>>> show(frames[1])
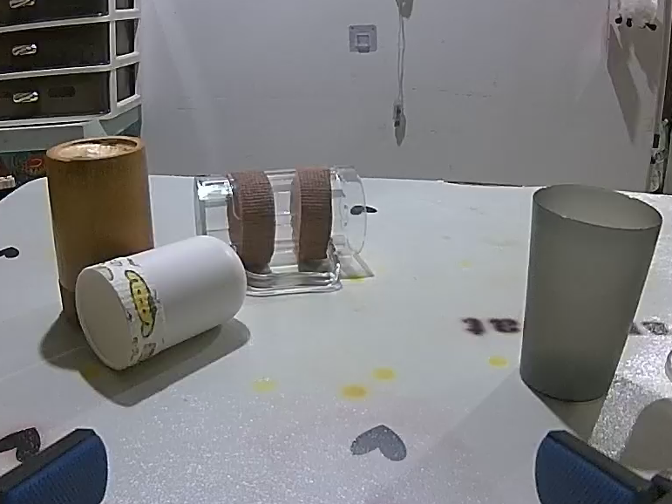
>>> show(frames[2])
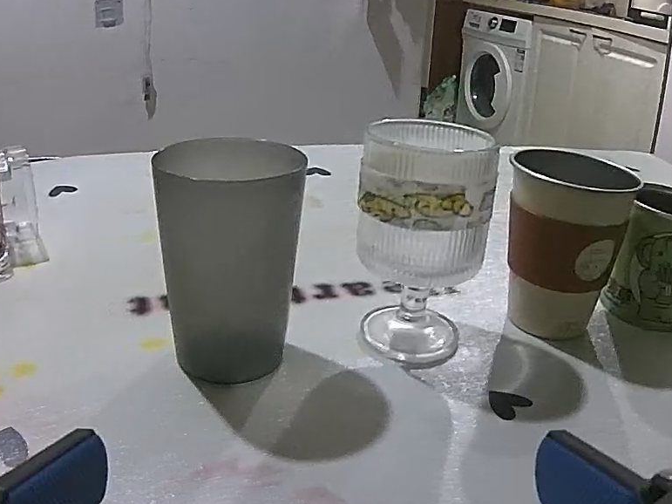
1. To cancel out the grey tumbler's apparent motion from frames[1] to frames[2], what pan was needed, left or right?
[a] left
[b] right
a
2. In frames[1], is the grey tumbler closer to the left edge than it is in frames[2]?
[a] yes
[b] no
b
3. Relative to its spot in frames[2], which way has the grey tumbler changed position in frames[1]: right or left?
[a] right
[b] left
a
